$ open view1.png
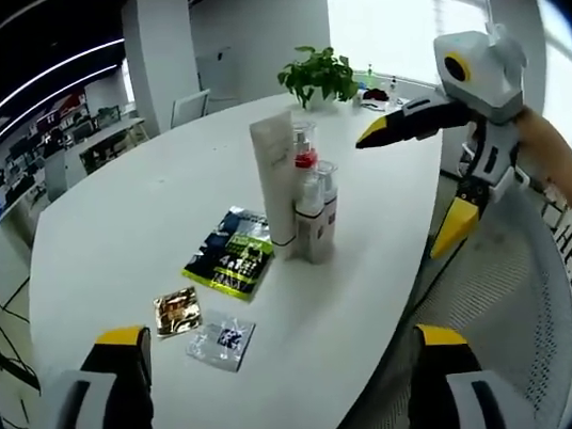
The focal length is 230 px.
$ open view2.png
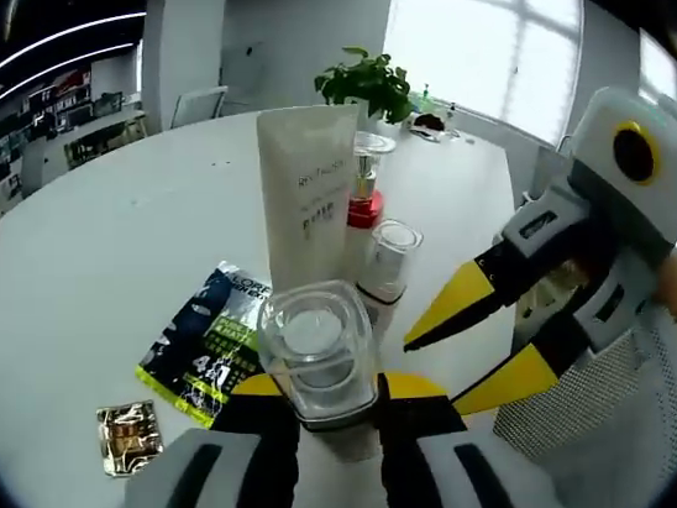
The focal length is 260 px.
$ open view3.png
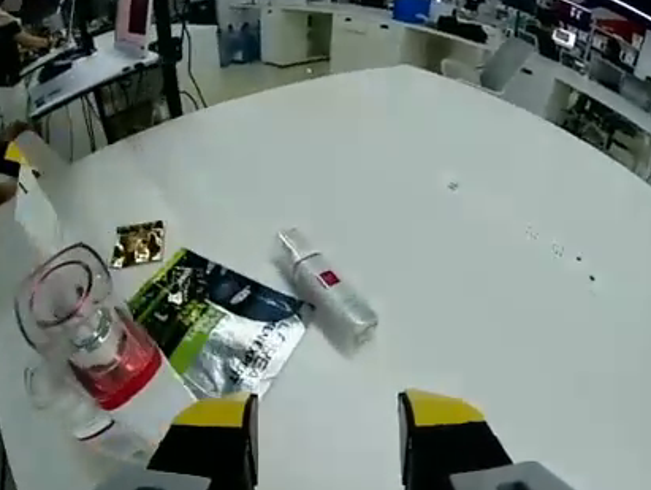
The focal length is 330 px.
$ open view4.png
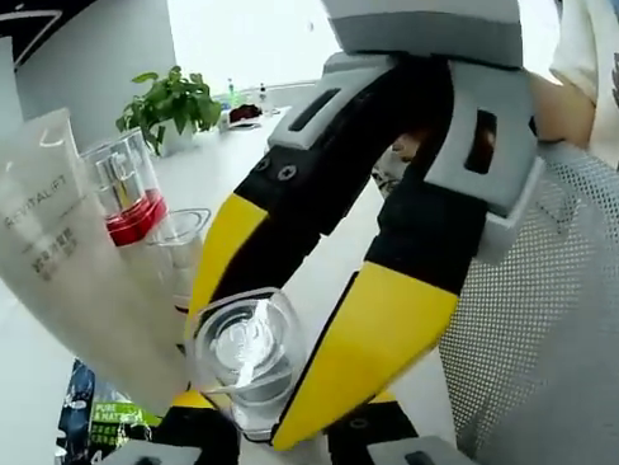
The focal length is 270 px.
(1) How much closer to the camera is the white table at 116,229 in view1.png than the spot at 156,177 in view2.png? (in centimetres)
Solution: 6.0 centimetres
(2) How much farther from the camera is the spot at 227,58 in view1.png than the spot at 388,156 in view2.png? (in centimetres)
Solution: 195.9 centimetres
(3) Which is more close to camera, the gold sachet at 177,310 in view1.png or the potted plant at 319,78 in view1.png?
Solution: The gold sachet
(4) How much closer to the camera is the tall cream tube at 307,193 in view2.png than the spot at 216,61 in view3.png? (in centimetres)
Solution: 178.2 centimetres
